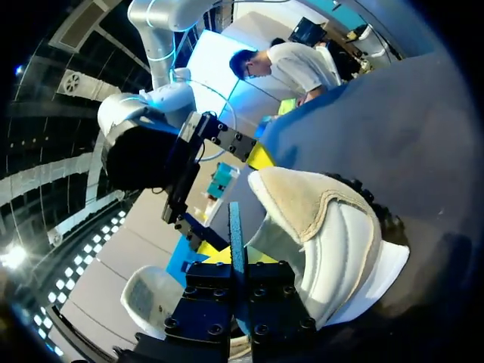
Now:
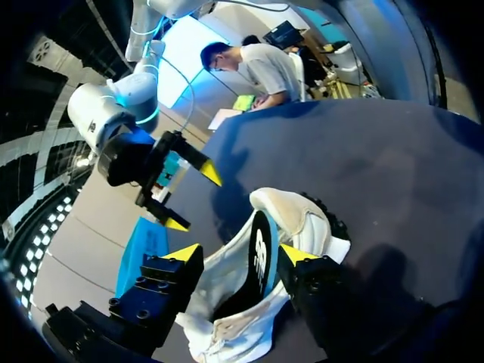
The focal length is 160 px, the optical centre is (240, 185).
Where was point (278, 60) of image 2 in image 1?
[305, 55]
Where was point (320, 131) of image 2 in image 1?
[358, 111]
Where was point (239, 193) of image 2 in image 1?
hidden
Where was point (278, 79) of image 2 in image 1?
[311, 75]
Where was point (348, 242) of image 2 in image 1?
[406, 249]
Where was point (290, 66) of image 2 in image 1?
[319, 59]
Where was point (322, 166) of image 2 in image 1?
[366, 149]
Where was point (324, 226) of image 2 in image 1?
[367, 224]
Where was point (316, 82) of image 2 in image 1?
[353, 75]
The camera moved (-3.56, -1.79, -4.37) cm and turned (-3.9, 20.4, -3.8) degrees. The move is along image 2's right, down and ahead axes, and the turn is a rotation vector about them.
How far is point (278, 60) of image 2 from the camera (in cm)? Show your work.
In image 1: (305, 55)
Lens distortion: too large to triangulate
Depth by eye: about 66.3 cm
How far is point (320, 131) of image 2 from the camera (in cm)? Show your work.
In image 1: (358, 111)
Lens distortion: too large to triangulate
Depth by eye: about 27.6 cm
